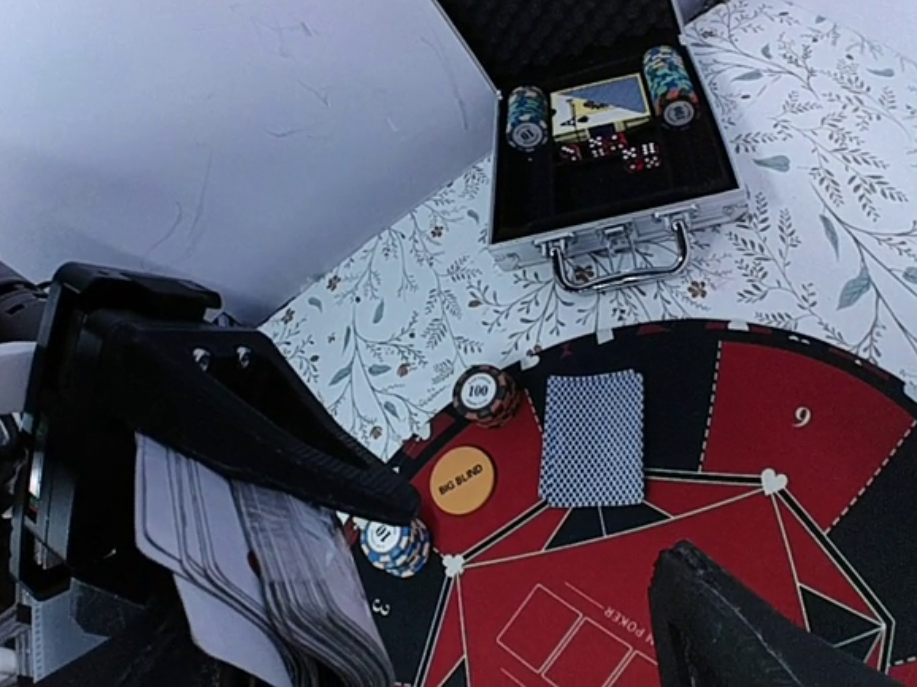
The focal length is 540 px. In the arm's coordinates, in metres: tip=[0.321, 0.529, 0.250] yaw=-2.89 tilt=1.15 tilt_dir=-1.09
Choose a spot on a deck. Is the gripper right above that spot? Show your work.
Deck: at (260, 568)
Going straight down, the gripper lands at: (641, 615)
Gap right in the picture: about -0.021 m
Gap up in the picture: about -0.002 m
Picture right, in the arm's axes = (cos(yaw), sin(yaw)) = (cos(-2.89), sin(-2.89)) = (-0.969, -0.249)
Picture up, in the arm's axes = (-sin(yaw), cos(yaw)) = (0.249, -0.969)
Move = gap right * picture right + gap up * picture up = -0.021 * (-0.969, -0.249) + (-0.002) * (0.249, -0.969) = (0.020, 0.007) m
Goal = tip + move = (0.321, 0.529) + (0.020, 0.007) = (0.341, 0.536) m
Length of the move = sqrt(0.020^2 + 0.007^2) = 0.021 m
Lined up (within 0.02 m)? 0.021 >= 0.02, so no
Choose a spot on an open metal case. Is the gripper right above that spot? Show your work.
Open metal case: at (610, 116)
Going straight down, the gripper lands at: (641, 615)
Gap right in the picture: about 0.063 m (measured parallel to the ground, though from here the point appears left of the landing spot)
Gap up in the picture: about 0.385 m
Picture right, in the arm's axes = (cos(yaw), sin(yaw)) = (cos(-2.89), sin(-2.89)) = (-0.969, -0.249)
Picture up, in the arm's axes = (-sin(yaw), cos(yaw)) = (0.249, -0.969)
Move = gap right * picture right + gap up * picture up = 0.063 * (-0.969, -0.249) + 0.385 * (0.249, -0.969) = (0.035, -0.389) m
Goal = tip + move = (0.321, 0.529) + (0.035, -0.389) = (0.356, 0.140) m
Length of the move = sqrt(0.035^2 + (-0.389)^2) = 0.391 m
Lined up (within 0.02 m)? 0.391 >= 0.02, so no
